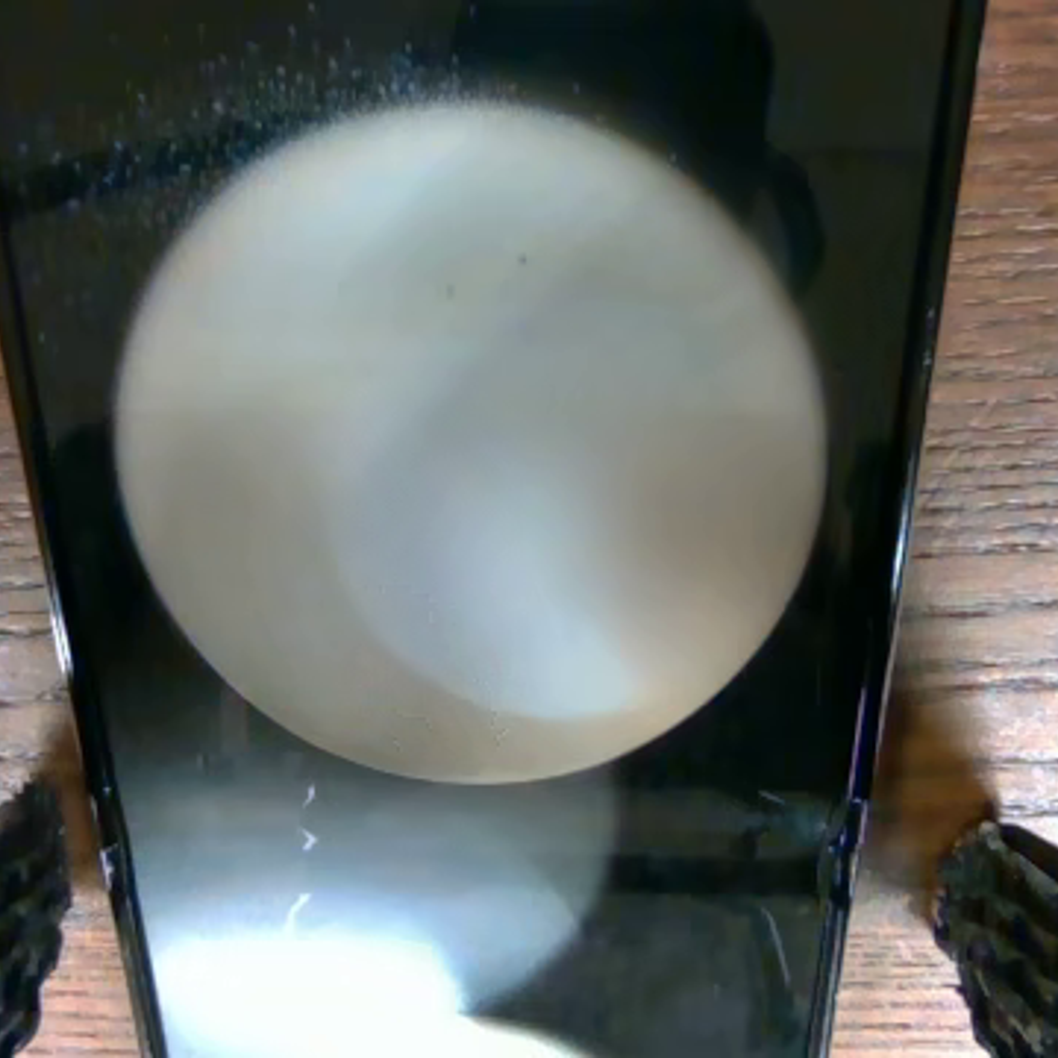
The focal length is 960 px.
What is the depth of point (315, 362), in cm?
8.0
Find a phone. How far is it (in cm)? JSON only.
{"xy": [601, 909], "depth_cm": 9.8}
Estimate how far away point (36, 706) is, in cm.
9.3
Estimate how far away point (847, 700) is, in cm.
9.0
